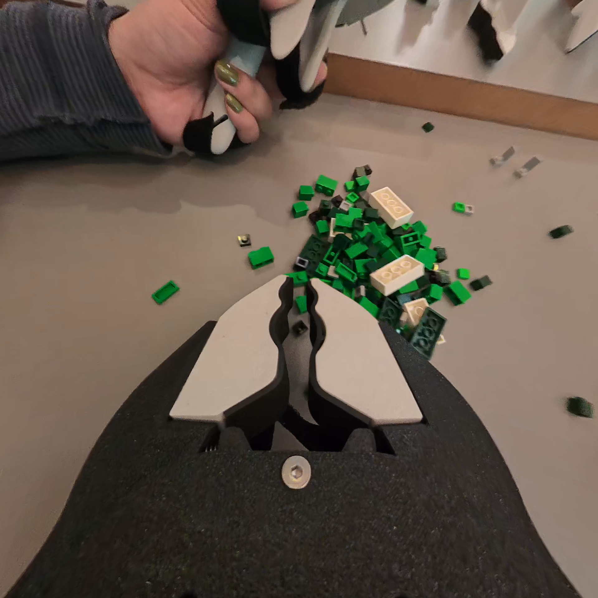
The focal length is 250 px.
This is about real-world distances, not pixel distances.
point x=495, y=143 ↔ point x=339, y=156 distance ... 163 millimetres
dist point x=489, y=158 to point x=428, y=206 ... 94 millimetres
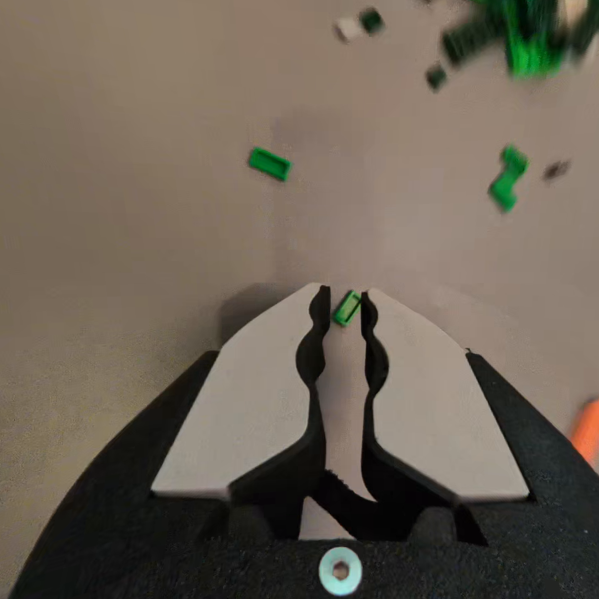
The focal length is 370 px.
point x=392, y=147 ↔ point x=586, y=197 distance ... 123 millimetres
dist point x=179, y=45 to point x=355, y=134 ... 76 millimetres
